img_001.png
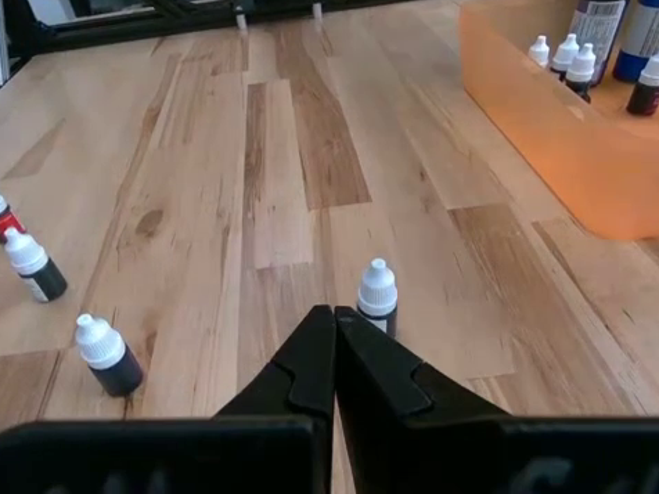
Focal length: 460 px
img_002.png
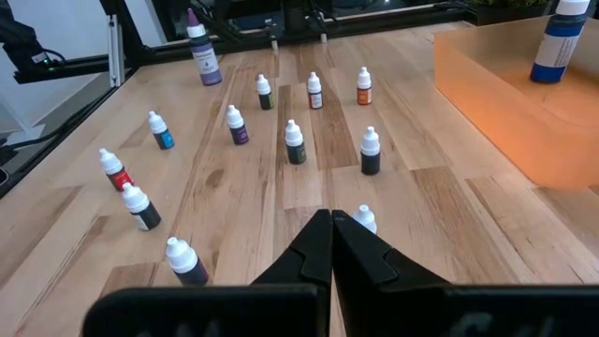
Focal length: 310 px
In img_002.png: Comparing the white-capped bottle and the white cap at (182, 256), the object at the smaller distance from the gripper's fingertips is the white cap.
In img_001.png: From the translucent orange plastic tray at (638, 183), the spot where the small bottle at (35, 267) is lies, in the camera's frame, 32 centimetres to the left, 4 centimetres down and 3 centimetres forward.
